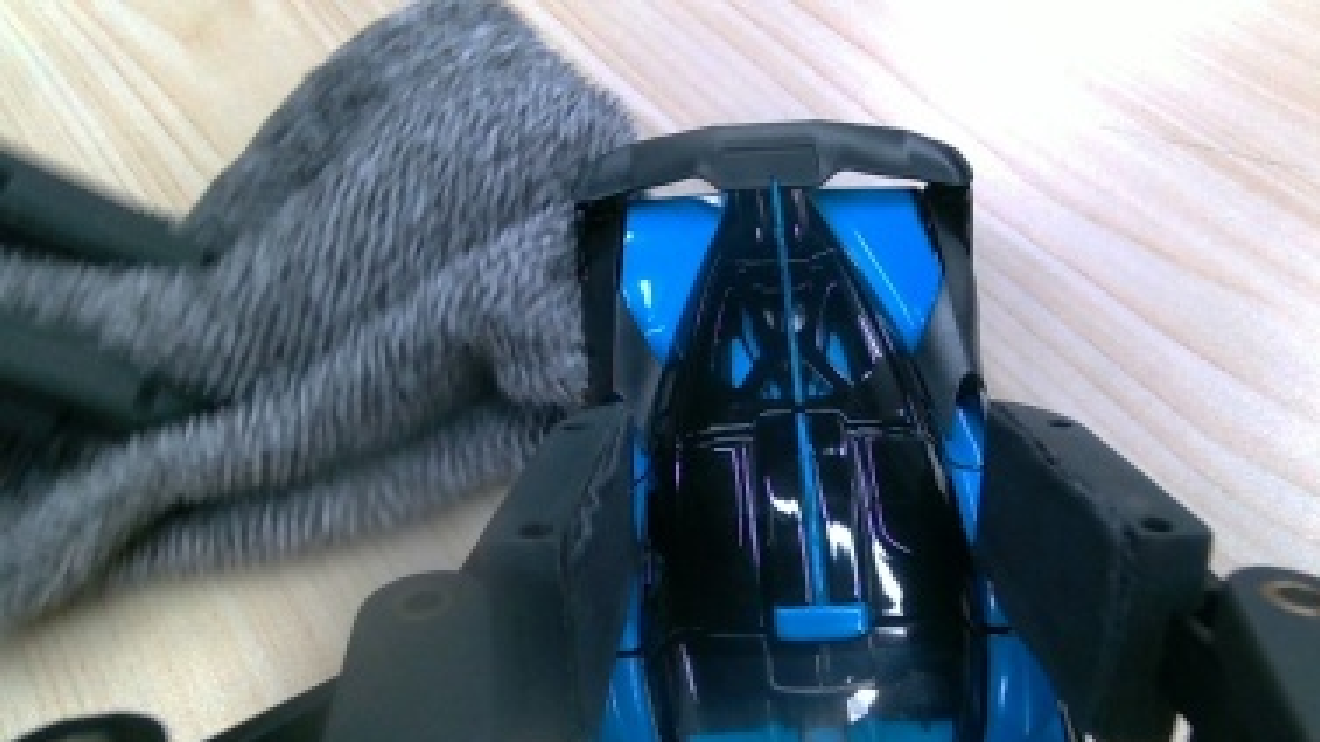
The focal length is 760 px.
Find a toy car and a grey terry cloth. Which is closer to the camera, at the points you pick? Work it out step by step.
Toy car: at (831, 708), depth: about 8.1 cm
Grey terry cloth: at (372, 330), depth: about 12.7 cm
Compare the depths: 8.1 < 12.7
Closer to the camera: toy car
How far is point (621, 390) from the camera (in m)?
0.102
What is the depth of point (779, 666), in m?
0.081
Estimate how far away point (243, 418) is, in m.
0.124
